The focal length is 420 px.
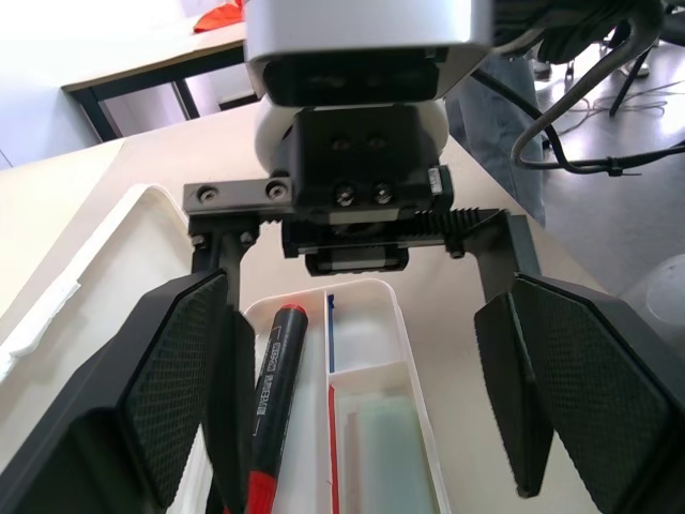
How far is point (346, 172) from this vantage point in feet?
0.343

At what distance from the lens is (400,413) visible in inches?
7.28

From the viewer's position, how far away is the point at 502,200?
31.8 cm

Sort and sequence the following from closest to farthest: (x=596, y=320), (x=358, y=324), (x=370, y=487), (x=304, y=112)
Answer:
(x=596, y=320) → (x=304, y=112) → (x=370, y=487) → (x=358, y=324)

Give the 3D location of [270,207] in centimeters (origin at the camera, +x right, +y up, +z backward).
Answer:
(-2.0, 1.4, -11.6)

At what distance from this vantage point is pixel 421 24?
76mm

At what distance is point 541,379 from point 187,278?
0.251 ft

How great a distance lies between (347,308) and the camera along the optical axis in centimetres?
24.6

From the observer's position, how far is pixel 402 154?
0.350ft

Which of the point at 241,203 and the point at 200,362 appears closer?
the point at 200,362

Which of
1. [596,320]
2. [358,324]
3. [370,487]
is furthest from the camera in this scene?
[358,324]

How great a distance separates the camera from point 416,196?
0.107 m

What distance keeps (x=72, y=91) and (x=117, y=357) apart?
123.6cm

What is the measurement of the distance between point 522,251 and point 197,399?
85 mm

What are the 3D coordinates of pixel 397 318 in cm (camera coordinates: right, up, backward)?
(3.0, -3.2, -22.6)

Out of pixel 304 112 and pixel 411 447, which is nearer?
pixel 304 112

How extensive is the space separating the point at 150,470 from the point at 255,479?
0.121 metres

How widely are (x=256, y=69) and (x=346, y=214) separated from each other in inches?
1.68

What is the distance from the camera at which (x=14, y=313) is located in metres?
0.328

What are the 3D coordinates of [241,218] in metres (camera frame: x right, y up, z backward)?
(-0.029, 0.012, -0.121)

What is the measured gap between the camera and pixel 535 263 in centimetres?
10.8

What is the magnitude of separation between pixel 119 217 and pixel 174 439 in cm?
12.6

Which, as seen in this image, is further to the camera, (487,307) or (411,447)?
(411,447)
